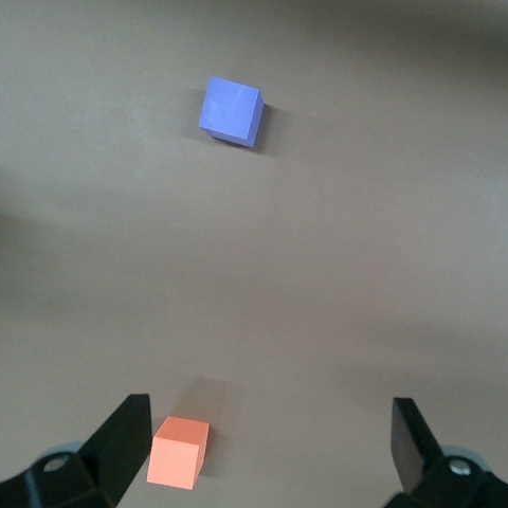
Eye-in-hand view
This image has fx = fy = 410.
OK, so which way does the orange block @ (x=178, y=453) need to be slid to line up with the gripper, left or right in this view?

right

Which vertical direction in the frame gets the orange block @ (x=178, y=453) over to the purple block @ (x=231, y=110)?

up

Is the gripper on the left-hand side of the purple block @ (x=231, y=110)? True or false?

False.

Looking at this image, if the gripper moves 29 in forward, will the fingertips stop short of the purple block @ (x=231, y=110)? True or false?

False.

